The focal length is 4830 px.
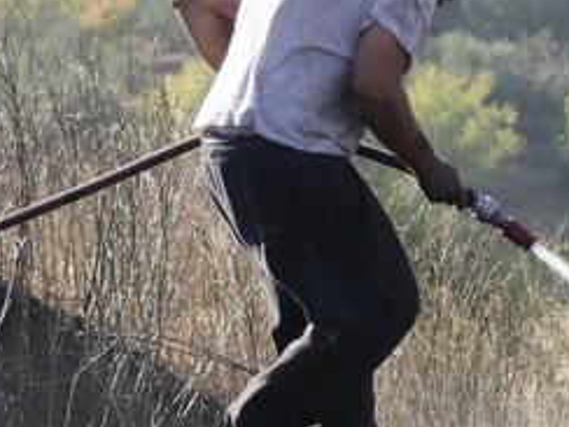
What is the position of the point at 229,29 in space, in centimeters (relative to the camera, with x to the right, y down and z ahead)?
(-14, -45, 1193)

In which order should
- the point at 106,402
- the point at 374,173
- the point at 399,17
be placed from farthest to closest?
the point at 374,173 > the point at 106,402 > the point at 399,17

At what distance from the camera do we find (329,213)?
1081 centimetres

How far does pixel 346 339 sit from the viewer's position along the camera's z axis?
10.7 metres

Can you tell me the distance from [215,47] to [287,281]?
1134mm

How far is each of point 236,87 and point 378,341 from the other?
26.2 inches

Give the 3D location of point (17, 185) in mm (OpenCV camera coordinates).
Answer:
(-875, -92, 15854)

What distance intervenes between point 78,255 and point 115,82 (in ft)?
9.78

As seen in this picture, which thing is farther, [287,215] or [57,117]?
[57,117]

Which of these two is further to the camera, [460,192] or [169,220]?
[169,220]

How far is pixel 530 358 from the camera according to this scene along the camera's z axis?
18.0m

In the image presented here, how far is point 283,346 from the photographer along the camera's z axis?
11.6 metres

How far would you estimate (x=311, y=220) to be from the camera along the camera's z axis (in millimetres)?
10823

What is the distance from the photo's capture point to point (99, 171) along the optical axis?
52.6 ft

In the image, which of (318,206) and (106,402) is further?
(106,402)

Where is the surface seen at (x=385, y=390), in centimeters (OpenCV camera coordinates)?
(32, 55, 1507)

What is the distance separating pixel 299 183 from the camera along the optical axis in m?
10.8

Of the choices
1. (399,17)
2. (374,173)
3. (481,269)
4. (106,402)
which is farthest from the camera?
(374,173)

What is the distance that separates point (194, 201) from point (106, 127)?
441mm

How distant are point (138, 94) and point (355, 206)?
7.12 m

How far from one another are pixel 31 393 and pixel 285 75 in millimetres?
3552

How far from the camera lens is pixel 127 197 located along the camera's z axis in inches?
580

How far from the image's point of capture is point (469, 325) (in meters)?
16.9
